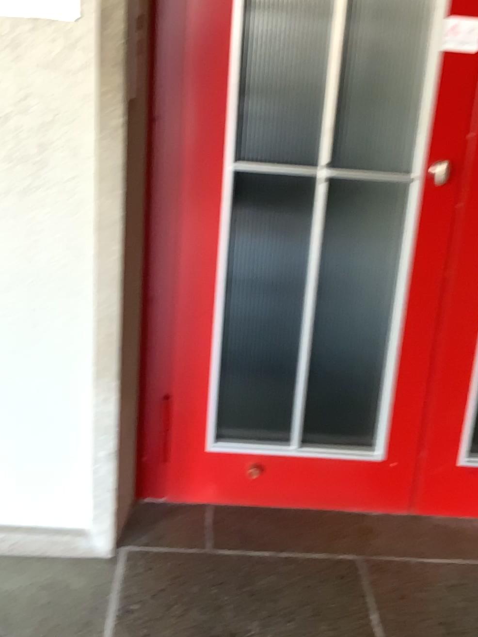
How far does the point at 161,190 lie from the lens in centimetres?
215

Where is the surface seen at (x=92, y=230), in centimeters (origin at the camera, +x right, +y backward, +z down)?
(-36, -192, -22)

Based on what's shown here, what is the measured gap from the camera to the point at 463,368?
2336 mm

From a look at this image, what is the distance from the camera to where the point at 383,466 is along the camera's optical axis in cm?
245

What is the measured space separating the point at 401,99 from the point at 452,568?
133 cm

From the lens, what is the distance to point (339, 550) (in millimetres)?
2311

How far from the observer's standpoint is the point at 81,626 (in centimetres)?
195

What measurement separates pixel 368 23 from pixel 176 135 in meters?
0.60

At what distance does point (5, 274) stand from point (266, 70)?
0.88 meters

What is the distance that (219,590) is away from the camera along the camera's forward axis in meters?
2.11

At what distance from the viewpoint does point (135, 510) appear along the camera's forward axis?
7.85 ft

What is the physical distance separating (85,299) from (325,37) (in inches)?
37.1

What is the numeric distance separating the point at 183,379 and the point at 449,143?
1.02 m

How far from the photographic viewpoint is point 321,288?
2.25 meters

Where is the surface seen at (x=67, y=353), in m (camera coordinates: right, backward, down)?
(-0.45, -2.05, 0.09)

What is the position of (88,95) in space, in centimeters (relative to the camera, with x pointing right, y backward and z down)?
(-35, -182, -52)

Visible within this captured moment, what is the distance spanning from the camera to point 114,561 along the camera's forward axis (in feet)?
7.18

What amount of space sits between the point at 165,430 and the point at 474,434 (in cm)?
97
